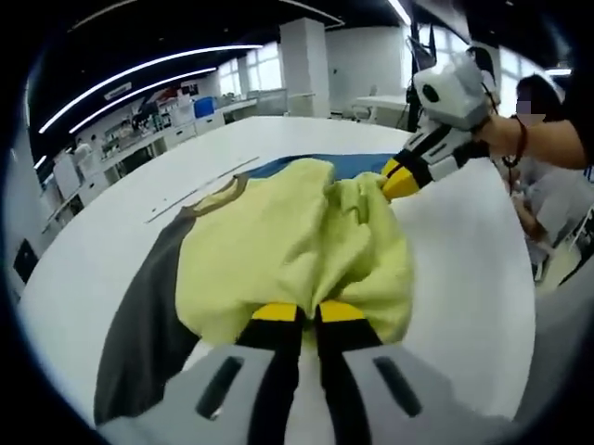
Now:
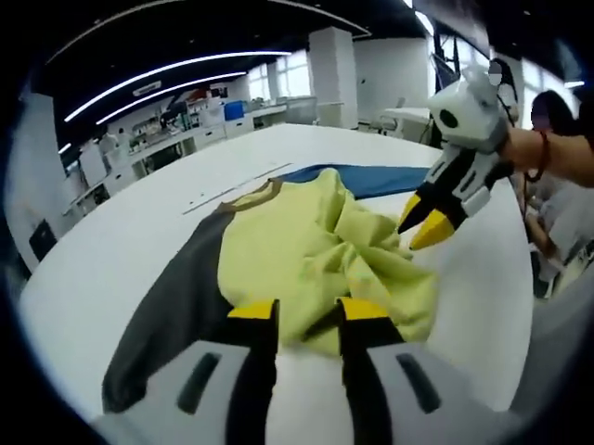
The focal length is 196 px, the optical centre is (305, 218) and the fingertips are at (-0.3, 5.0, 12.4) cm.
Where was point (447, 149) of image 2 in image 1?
[427, 124]
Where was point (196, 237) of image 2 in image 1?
[155, 251]
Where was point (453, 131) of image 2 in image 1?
[434, 105]
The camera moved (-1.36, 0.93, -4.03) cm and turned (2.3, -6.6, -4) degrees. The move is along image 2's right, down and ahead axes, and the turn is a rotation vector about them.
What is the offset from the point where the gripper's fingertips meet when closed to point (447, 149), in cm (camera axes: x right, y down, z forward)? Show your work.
In image 1: (427, 124)
Lens distortion: too large to triangulate
Estimated depth ≈ 18.3 cm
Right of the camera ≈ 17.5 cm
Down from the camera ≈ -8.4 cm
Offset = (right, down, depth) − fingertips = (17.5, -8.4, 18.3) − (-0.3, 5.0, 12.4) = (17.8, -13.4, 5.9) cm
Is that point where the fingertips would close? no
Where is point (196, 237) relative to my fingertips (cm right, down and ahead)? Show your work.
In image 1: (155, 251)
Lens distortion: too large to triangulate
Estimated depth ≈ 27.7 cm
Right of the camera ≈ -17.4 cm
Down from the camera ≈ 3.2 cm
Offset = (right, down, depth) − fingertips = (-17.4, 3.2, 27.7) − (-0.3, 5.0, 12.4) = (-17.1, -1.8, 15.3) cm
Is that point where the fingertips would close? no
